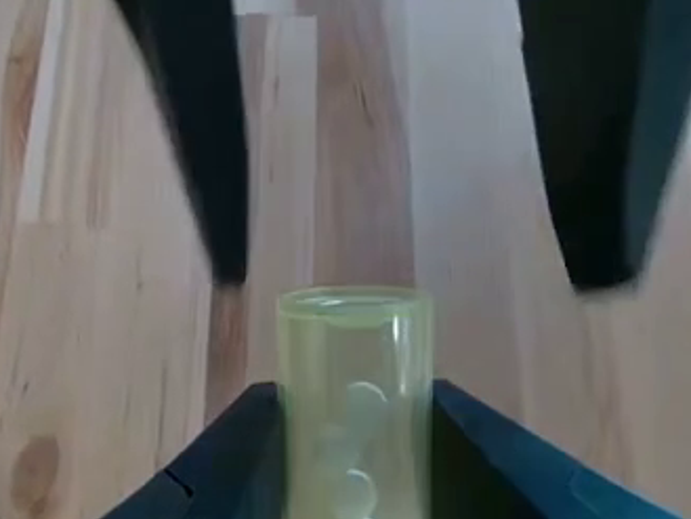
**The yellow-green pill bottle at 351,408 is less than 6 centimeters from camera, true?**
no

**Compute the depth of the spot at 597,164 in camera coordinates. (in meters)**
Depth: 0.089 meters.

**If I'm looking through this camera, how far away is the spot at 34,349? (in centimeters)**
I'd say 27.1 centimeters.

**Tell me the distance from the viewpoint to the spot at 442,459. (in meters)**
It's roughly 0.090 meters from the lens.

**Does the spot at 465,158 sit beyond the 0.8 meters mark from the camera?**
no

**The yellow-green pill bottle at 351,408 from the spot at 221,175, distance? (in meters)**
It's about 0.037 meters.

